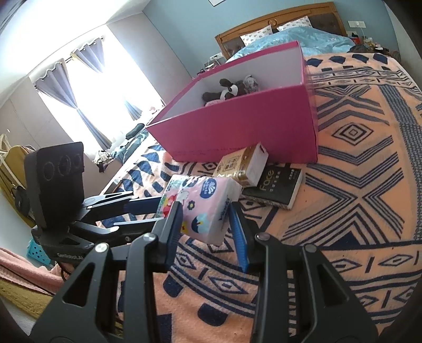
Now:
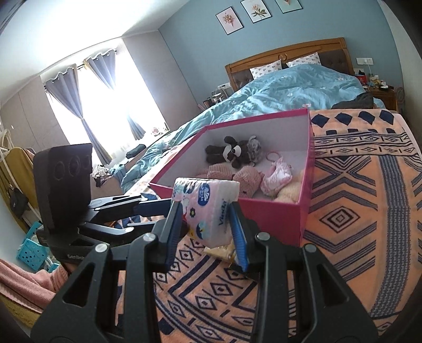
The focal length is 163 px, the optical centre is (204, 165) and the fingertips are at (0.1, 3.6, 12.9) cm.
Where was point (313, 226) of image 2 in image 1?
[327, 142]
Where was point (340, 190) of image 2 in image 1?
[345, 110]
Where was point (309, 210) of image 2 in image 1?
[318, 128]
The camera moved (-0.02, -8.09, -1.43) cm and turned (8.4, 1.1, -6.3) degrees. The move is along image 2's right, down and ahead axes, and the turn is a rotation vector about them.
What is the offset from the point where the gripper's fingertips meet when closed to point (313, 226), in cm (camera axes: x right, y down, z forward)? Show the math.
In image 1: (327, 142)
Lens distortion: too large to triangulate
Depth ≈ 19.2 cm
Right of the camera ≈ 16.5 cm
Down from the camera ≈ 9.2 cm
From the fingertips = (right, down, depth) - fingertips = (16.5, 9.2, 19.2) - (0.1, 3.6, 12.9) = (16.4, 5.6, 6.3) cm
Between the fingers? no
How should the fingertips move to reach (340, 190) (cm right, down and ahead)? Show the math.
In image 1: (345, 110)
Lens distortion: too large to triangulate
Depth ≈ 20.5 cm
Right of the camera ≈ 23.4 cm
Down from the camera ≈ 4.4 cm
From the fingertips = (right, down, depth) - fingertips = (23.4, 4.4, 20.5) - (0.1, 3.6, 12.9) = (23.3, 0.8, 7.6) cm
Between the fingers? no
